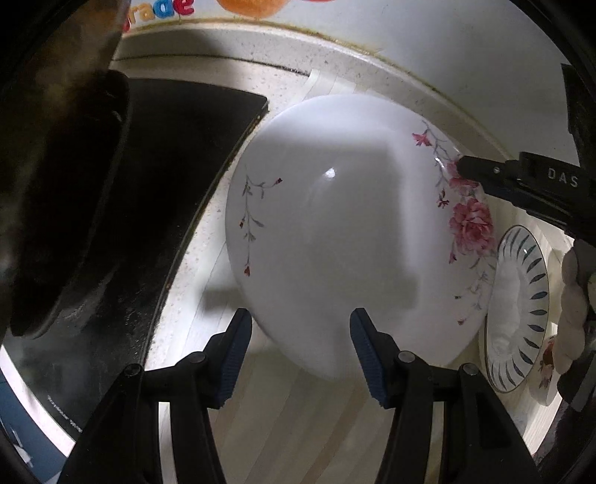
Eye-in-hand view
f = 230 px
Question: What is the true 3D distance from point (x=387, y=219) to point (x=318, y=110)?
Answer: It's about 4.0 inches.

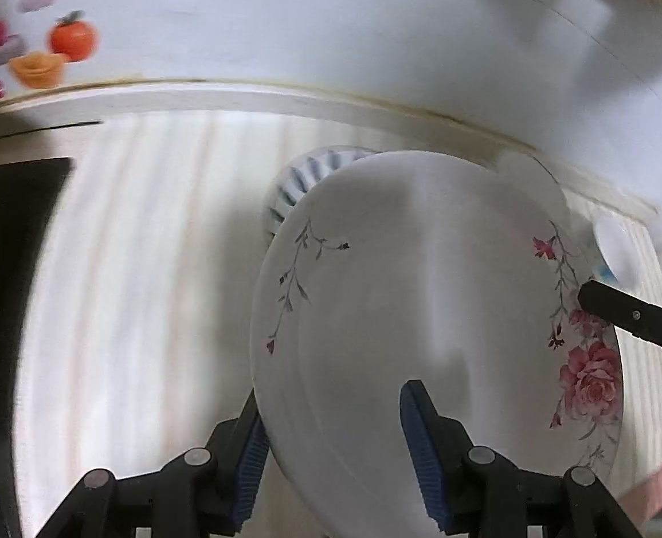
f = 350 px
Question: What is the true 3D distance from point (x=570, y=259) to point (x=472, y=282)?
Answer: It's about 2.4 inches.

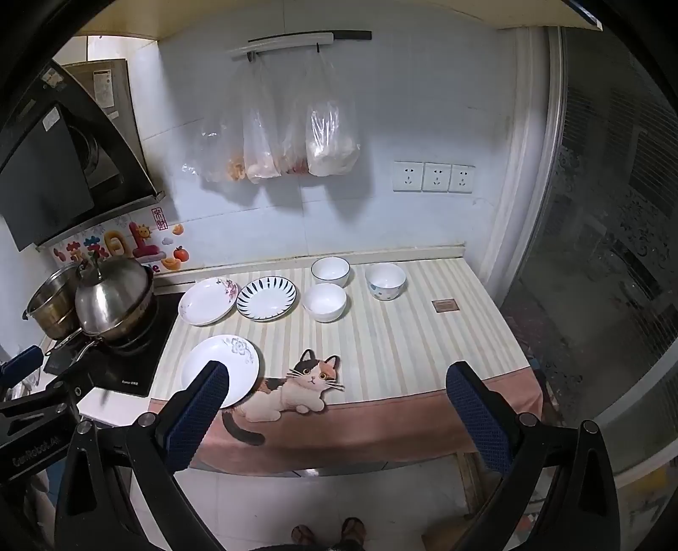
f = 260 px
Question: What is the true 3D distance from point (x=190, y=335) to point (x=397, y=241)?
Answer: It's about 28.0 inches.

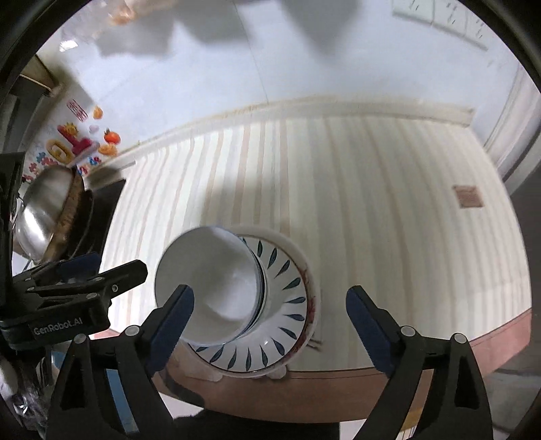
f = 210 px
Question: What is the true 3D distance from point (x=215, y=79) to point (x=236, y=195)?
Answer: It's about 9.8 inches.

